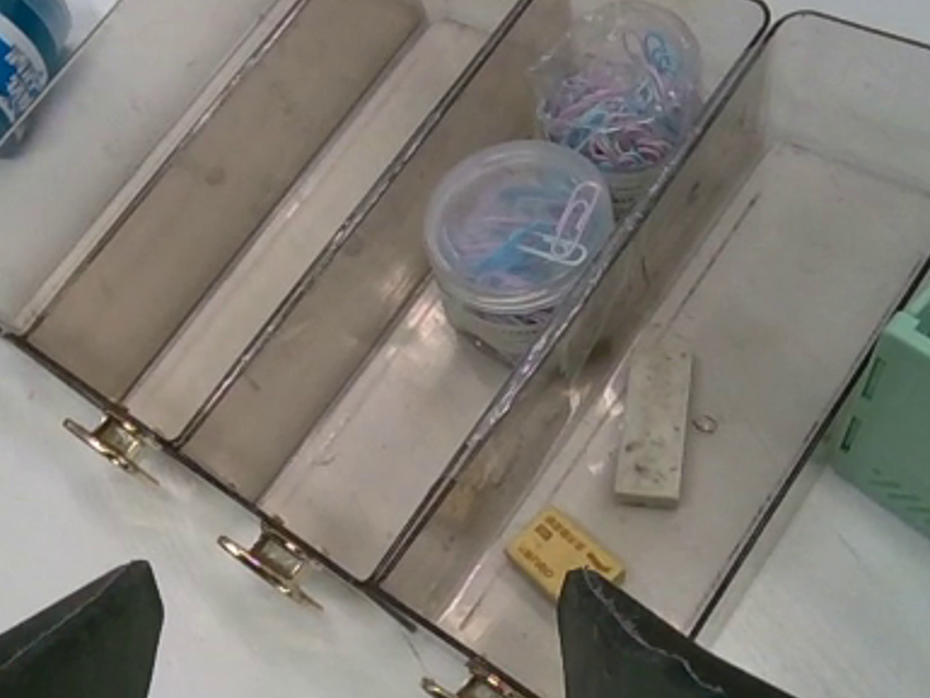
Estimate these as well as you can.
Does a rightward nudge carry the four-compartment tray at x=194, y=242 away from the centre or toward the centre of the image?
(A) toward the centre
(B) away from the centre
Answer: (A) toward the centre
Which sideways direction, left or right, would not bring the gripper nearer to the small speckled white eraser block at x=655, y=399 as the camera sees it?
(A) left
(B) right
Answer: (A) left
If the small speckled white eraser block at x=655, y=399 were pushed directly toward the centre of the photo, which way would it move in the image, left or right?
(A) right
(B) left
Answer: (B) left
